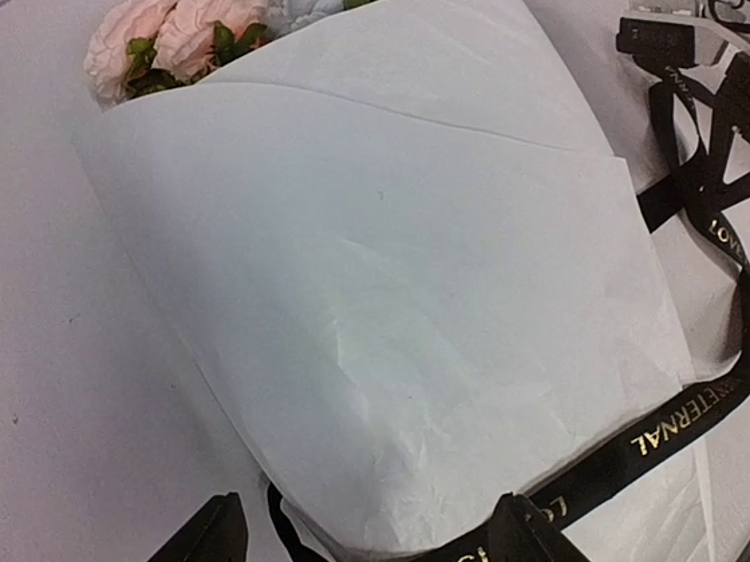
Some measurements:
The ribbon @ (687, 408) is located 16.8 centimetres from the end effector's fingertips.
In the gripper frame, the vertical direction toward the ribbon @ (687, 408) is down.
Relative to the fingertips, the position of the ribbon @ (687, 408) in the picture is higher.
